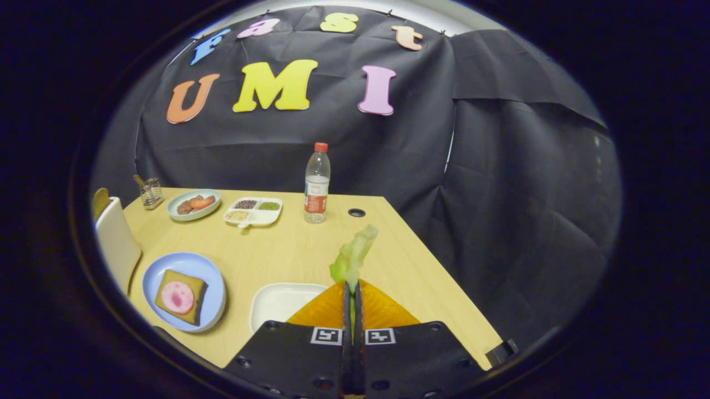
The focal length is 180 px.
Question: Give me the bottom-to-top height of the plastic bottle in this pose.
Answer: Approximately 23.6 cm.

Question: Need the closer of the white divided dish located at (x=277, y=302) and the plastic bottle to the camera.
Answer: The white divided dish.

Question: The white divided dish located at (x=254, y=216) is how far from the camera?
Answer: Approximately 43.6 cm.

